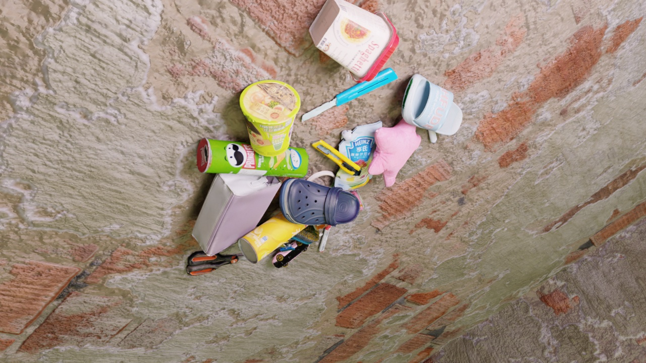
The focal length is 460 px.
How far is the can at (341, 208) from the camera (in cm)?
124.1
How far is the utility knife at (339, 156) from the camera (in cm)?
108.6
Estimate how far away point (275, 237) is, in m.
1.23
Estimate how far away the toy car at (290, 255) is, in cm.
133.1
